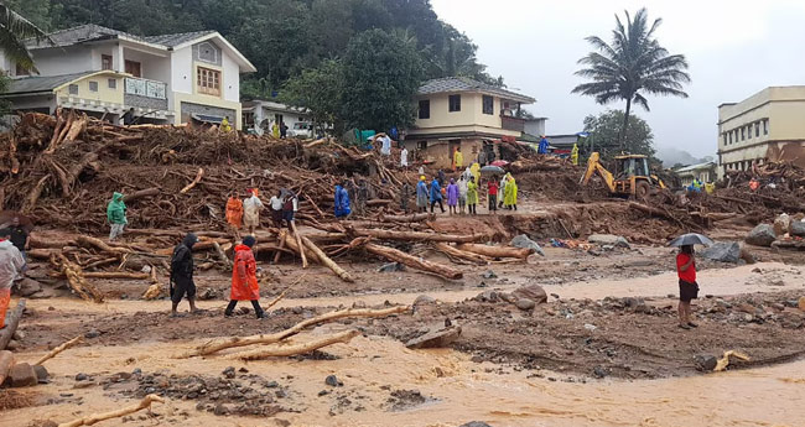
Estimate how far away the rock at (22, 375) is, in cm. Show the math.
Endpoints: (6, 379), (38, 379)
True size ≈ 33.8 cm
Size in pixels = 38 - 6 = 32 px
Focal length ≈ 680 px
Depth = focal length * true size / size in pixels = 680 * 33.8 / 32 = 718.2 cm
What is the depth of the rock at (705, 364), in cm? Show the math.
Endpoints: (694, 362), (717, 362)
True size ≈ 30.6 cm
Size in pixels = 717 - 694 = 23 px
Depth = focal length * true size / size in pixels = 680 * 30.6 / 23 = 904.7 cm
